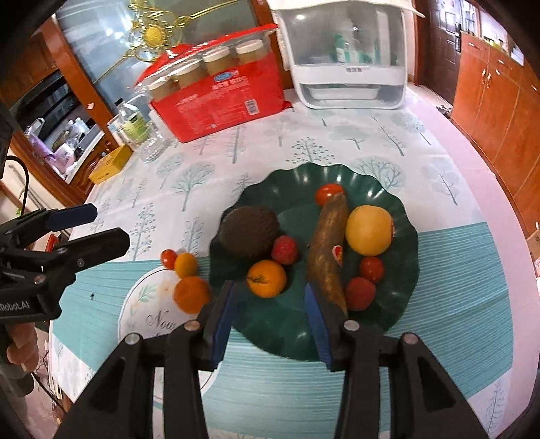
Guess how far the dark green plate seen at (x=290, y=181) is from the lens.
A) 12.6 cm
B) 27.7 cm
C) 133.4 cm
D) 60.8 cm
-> B
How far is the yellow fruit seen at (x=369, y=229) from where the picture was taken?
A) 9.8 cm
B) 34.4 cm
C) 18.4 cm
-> C
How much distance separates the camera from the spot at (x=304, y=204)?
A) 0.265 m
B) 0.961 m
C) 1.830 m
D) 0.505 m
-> A
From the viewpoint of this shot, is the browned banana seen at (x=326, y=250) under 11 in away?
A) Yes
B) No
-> A
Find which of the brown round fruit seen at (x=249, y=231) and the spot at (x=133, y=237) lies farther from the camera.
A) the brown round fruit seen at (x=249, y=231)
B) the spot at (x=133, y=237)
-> B
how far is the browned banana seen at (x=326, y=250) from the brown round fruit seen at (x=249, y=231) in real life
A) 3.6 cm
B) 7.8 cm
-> B
